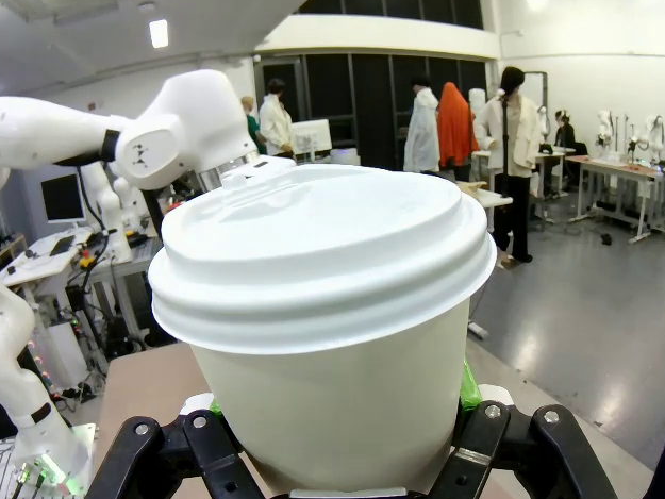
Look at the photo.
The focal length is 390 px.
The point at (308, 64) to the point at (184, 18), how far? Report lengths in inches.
approx. 118.3in
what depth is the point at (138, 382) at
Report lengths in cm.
approx. 75.0cm
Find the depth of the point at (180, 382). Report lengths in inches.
approx. 29.7in
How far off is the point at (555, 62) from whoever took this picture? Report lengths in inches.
approx. 211.8in
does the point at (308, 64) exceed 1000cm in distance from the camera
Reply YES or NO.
NO
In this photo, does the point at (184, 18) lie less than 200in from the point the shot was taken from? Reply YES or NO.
YES
